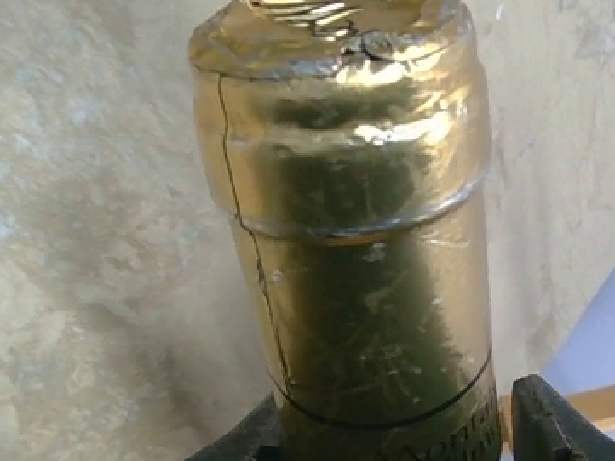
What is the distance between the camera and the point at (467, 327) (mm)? Around 100mm
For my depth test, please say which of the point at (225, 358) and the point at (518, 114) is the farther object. The point at (518, 114)
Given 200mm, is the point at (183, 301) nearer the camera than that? Nope
